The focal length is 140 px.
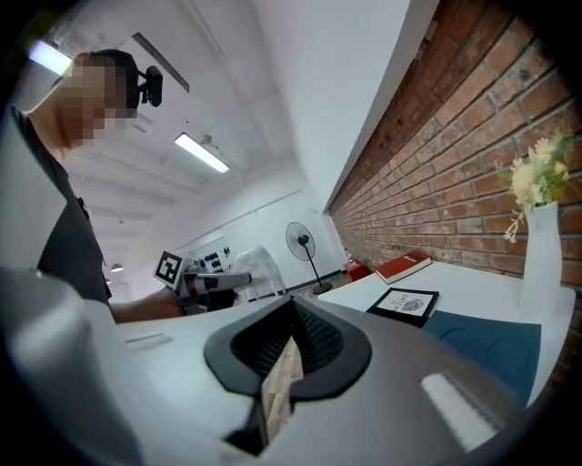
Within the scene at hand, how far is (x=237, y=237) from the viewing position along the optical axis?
11.127 feet

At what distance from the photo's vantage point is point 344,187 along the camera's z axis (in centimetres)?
143.3

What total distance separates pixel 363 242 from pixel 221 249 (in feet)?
11.377

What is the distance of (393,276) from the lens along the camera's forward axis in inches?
20.45

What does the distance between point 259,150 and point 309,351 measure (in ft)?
10.965

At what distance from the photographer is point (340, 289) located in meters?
0.710

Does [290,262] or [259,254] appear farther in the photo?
[290,262]

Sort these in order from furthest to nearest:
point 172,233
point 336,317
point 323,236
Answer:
point 172,233 > point 323,236 > point 336,317

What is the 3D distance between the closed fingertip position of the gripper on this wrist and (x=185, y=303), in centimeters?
22.9

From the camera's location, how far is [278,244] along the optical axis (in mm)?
3219

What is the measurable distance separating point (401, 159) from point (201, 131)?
8.722ft

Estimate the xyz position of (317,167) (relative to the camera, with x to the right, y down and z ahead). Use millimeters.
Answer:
(301, -754, 1564)

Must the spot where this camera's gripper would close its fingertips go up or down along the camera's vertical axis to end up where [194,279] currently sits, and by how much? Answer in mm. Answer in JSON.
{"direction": "down", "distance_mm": 39}

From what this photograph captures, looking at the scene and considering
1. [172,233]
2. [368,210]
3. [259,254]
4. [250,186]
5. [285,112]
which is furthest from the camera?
[172,233]

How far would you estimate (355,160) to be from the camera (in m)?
0.823

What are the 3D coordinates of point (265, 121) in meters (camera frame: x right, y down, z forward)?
(-0.471, -1.886, 2.021)

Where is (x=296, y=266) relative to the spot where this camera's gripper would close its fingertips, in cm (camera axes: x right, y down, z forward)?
(10.1, 81.0, 304.4)

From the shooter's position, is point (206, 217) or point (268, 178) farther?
point (206, 217)

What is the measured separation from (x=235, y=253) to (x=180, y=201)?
105.81 inches

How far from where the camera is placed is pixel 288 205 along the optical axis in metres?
3.190

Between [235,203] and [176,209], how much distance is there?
2.381 meters

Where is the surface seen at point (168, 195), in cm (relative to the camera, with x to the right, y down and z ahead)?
(-371.6, -102.3, 322.6)

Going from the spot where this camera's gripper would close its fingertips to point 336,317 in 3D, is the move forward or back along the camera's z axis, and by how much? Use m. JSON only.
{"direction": "back", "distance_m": 0.034}

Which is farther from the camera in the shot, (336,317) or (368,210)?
(368,210)

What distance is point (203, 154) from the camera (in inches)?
72.54

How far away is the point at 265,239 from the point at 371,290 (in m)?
2.897

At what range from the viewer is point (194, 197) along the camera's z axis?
361.8 cm
